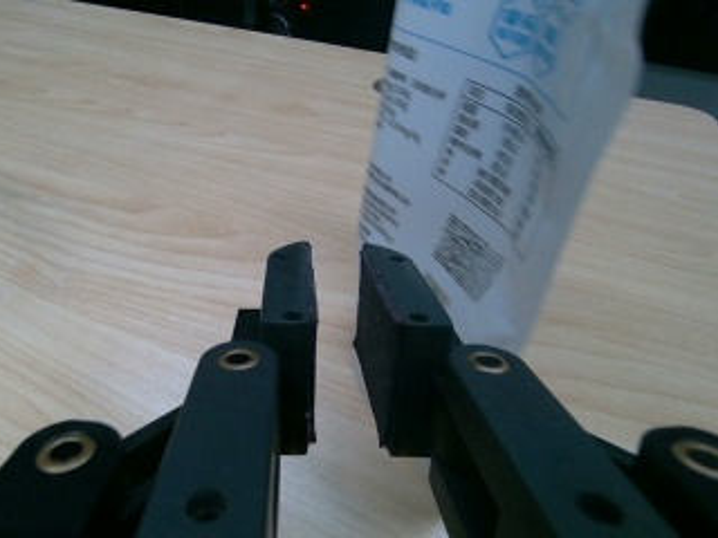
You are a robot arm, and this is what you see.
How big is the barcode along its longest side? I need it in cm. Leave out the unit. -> 1.8
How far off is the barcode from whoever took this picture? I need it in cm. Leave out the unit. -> 12.9
